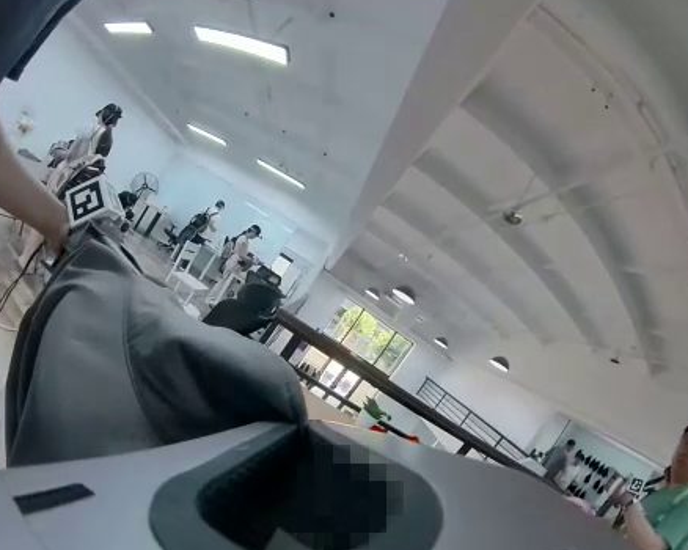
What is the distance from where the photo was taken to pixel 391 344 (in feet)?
19.733

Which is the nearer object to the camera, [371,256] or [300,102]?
[300,102]

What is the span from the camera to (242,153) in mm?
5281

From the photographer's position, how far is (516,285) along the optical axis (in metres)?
4.718

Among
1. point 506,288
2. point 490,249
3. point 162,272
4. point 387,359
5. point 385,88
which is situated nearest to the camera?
point 385,88

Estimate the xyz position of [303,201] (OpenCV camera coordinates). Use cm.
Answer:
(-92.6, -176.2, 557.1)

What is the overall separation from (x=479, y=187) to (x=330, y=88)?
252.4 centimetres

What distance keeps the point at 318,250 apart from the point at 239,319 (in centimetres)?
437.6

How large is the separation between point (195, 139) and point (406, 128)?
6.269 metres

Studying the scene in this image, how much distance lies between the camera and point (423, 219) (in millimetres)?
4997

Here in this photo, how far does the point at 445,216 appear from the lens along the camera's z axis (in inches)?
173.37

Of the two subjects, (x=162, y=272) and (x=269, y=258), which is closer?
(x=162, y=272)

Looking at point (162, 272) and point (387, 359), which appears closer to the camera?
point (162, 272)

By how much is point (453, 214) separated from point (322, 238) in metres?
2.827

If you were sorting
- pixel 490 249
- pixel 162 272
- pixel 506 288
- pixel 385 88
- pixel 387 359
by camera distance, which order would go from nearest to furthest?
pixel 385 88 < pixel 162 272 < pixel 490 249 < pixel 506 288 < pixel 387 359

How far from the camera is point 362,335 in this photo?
5891 millimetres

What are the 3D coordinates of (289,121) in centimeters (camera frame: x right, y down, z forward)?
(-97.8, -305.2, 426.8)

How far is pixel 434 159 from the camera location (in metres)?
3.324

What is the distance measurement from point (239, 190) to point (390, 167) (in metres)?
4.742

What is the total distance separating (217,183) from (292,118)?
2.411 metres

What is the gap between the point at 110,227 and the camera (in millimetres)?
258

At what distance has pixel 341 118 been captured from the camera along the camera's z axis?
3.538m

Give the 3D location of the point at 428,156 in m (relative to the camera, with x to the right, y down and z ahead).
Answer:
(1.253, -1.745, 3.343)
